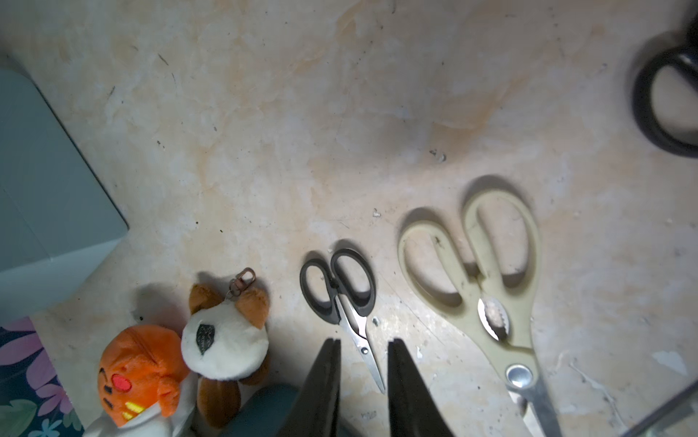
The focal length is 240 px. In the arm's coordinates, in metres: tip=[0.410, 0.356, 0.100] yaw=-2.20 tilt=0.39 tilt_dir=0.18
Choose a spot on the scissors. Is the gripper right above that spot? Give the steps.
Scissors: pixel (505, 346)
Where the gripper would land: (389, 267)
Error right in the image ≈ 0.077 m
Error up in the image ≈ -0.042 m
Image right, in the arm's axes = (cos(yaw), sin(yaw)) = (cos(-2.20), sin(-2.20)) = (-0.589, -0.808)
Image up, in the arm's axes = (-sin(yaw), cos(yaw)) = (0.808, -0.589)
Move = error right · image right + error up · image up = 0.077 · (-0.589, -0.808) + (-0.042) · (0.808, -0.589) = (-0.079, -0.037) m
Target = tip + move = (0.410, 0.356) + (-0.079, -0.037) = (0.331, 0.319) m
Distance to move = √((-0.079)² + (-0.037)²) = 0.087 m
Lined up (within 0.02 m)? 0.087 ≥ 0.02, so no
